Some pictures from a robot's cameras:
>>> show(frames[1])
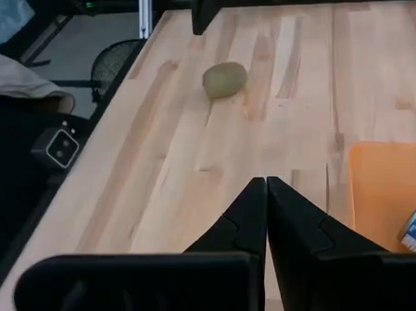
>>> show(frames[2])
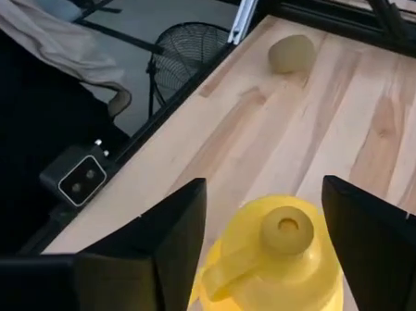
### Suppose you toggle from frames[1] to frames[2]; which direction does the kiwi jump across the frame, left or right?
right

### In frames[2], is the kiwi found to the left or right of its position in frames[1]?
right

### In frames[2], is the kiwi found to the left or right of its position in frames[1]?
right

